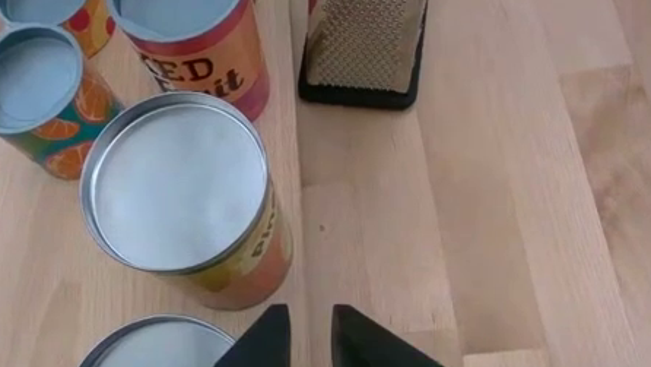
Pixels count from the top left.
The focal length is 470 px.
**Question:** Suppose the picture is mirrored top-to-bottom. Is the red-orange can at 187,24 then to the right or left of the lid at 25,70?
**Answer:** right

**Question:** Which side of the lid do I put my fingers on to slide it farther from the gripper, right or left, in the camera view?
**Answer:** right

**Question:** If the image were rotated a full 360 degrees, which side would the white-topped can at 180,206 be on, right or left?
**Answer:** left

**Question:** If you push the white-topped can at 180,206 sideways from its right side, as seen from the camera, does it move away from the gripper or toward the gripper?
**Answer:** away from the gripper

